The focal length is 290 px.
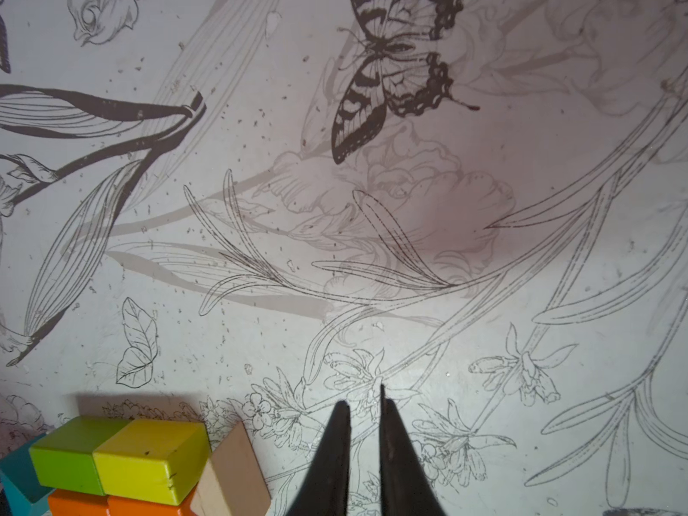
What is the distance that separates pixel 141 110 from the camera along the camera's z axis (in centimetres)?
17.1

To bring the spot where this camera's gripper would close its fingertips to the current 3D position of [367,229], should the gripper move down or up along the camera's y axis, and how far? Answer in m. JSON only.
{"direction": "up", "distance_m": 0.062}

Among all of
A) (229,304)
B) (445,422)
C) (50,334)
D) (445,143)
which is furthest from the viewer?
(50,334)

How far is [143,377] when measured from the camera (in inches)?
8.35

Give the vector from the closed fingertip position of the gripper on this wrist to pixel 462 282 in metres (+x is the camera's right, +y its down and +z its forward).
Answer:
(0.049, -0.038, 0.039)

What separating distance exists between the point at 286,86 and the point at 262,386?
0.157 metres

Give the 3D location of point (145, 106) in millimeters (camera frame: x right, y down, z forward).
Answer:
(-111, -80, 169)

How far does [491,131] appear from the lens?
0.119 meters

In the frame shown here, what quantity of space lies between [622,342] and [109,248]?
28.6 cm

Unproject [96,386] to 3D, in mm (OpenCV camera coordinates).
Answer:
(-182, 88, 229)

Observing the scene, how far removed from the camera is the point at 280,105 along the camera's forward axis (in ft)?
0.476

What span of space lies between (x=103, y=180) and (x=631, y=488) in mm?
323

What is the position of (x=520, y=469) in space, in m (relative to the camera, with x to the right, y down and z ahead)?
(0.090, 0.099, 0.143)

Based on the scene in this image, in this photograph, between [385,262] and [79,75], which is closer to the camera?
[385,262]

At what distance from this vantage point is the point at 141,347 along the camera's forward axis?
0.680ft

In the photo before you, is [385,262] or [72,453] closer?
[385,262]

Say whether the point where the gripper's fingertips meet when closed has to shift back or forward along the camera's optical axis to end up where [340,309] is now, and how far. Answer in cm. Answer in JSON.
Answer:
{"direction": "forward", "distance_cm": 6.1}

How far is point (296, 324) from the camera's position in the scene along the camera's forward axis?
6.55 inches

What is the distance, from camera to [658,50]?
0.320 feet

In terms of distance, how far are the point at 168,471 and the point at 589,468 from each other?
22.3 centimetres

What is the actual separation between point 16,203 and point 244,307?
7.30 inches

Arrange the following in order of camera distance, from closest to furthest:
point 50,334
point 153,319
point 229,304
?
point 229,304
point 153,319
point 50,334

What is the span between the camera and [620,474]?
0.129 meters

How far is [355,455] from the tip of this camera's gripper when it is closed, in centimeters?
9.5

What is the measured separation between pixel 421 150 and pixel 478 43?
44 mm

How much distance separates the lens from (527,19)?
0.354 feet

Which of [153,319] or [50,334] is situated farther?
[50,334]
